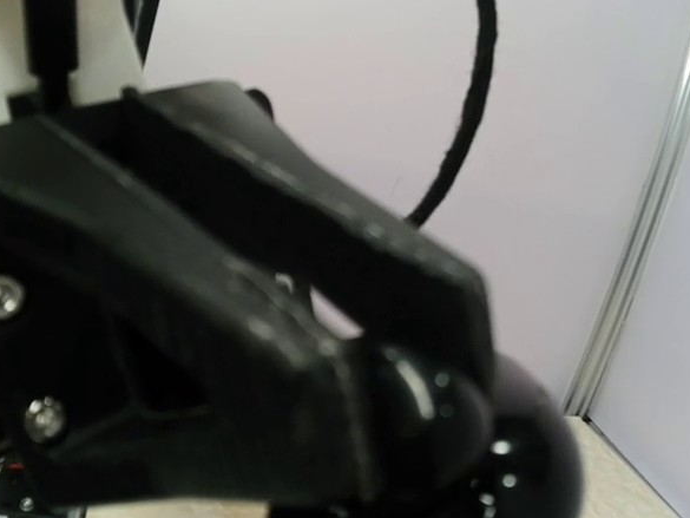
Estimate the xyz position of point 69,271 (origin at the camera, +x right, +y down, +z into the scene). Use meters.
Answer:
(-0.035, 0.002, 0.072)

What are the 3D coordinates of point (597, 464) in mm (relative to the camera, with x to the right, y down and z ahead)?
(355, 289, 786)

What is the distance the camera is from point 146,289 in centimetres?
6.2

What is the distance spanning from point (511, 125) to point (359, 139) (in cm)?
21.2

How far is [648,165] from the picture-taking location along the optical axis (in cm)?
86.0

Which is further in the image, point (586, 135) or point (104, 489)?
point (586, 135)

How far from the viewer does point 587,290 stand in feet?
2.982

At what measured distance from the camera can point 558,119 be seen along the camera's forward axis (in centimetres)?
79.6

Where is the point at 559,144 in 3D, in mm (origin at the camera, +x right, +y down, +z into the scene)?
(301, -160, 810)

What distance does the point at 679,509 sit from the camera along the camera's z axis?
2.394 ft

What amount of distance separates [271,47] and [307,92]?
0.224 ft

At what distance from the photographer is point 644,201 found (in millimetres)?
872

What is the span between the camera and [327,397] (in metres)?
0.052

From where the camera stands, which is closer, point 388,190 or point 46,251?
point 46,251

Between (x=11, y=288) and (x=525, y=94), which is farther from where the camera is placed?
(x=525, y=94)

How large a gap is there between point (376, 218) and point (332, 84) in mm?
679

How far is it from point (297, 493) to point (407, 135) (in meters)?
0.726

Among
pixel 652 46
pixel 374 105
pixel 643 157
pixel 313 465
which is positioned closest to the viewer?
pixel 313 465

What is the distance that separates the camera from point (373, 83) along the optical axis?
2.365 ft

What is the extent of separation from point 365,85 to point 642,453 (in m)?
0.662

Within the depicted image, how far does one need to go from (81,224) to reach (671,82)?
3.130 feet

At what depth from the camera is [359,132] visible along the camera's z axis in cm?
73.9

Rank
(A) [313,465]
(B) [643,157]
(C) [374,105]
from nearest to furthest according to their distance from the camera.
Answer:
(A) [313,465] < (C) [374,105] < (B) [643,157]
